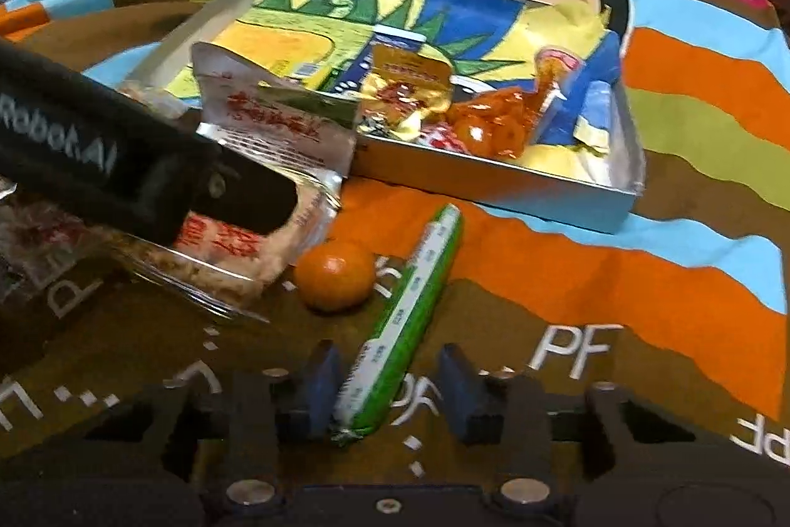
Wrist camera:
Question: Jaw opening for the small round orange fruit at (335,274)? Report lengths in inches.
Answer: 1.3 in wide.

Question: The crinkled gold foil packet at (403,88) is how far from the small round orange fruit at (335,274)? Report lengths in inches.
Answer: Just about 6.6 in.

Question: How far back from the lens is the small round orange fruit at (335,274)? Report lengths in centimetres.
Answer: Approximately 18.2 cm.

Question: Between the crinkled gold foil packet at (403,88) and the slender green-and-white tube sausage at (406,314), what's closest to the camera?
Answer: The closer one is the slender green-and-white tube sausage.

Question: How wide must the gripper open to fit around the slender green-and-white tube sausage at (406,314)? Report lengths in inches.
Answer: About 0.7 in.

